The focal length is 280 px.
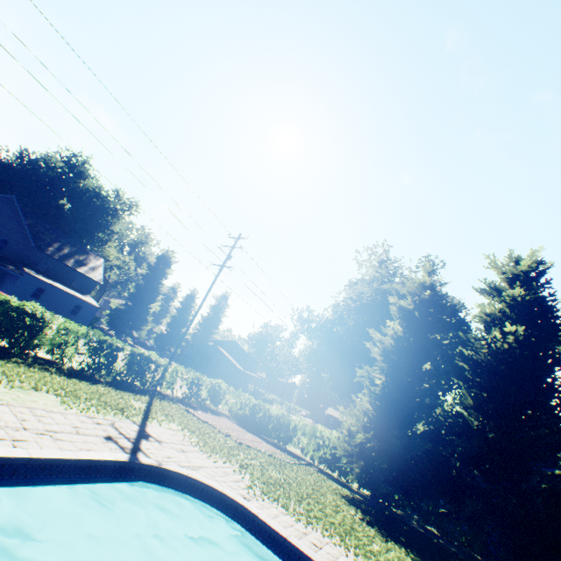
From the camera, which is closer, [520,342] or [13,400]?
[13,400]

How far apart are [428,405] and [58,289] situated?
1730 inches

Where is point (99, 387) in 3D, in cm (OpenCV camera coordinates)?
(-719, 426, 1114)

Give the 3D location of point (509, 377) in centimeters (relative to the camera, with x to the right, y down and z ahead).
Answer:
(965, 408, 1180)

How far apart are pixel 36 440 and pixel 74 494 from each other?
128cm

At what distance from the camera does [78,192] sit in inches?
2092

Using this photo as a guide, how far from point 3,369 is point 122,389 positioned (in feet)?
16.0

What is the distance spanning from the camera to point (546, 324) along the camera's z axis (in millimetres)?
12547

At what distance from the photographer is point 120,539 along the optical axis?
614 centimetres

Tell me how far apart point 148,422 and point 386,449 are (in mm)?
10090

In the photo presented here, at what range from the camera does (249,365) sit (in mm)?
68875

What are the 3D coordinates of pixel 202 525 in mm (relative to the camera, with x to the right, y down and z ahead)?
(-1856, 5797, 6637)

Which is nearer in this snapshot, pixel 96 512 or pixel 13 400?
pixel 96 512

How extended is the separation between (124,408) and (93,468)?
4.79m

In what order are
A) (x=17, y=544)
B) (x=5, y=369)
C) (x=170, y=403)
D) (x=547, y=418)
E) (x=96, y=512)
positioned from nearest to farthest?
(x=17, y=544) → (x=96, y=512) → (x=5, y=369) → (x=547, y=418) → (x=170, y=403)

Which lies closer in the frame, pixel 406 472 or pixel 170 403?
pixel 406 472

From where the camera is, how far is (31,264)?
38.5 meters

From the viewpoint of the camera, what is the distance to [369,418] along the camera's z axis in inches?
539

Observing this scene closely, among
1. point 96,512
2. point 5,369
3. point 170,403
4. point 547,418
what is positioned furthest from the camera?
point 170,403

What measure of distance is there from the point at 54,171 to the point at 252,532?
68.8 m

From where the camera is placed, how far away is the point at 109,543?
6020 millimetres

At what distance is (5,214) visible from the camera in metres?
35.7

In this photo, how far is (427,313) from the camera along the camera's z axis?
14992mm
